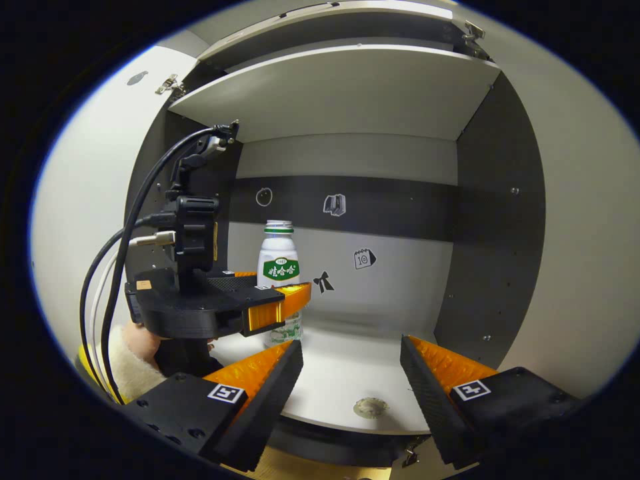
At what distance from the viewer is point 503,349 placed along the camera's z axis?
10.1 cm

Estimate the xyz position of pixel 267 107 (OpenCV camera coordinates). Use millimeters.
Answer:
(-102, -262, 298)

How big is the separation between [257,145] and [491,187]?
0.490 m

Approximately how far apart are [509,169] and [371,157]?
10.56 inches

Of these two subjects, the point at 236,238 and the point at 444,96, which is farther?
the point at 236,238

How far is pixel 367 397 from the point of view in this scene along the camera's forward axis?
0.609 feet

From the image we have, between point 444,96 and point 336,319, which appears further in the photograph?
point 336,319

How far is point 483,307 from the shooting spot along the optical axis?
0.547 feet

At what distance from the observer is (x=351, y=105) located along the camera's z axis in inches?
10.92

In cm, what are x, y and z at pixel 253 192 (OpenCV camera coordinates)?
(-15.4, -12.2, 45.6)

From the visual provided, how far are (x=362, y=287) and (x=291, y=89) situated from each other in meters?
0.403

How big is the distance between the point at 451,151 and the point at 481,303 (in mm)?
321

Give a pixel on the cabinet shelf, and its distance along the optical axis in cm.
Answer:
[346,373], 23.9 cm

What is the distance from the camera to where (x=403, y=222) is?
1.156 feet

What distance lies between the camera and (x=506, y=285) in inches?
5.15

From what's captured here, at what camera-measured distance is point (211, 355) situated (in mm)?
244

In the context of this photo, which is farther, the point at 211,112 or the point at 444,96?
the point at 211,112

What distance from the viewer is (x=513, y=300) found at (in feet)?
0.365
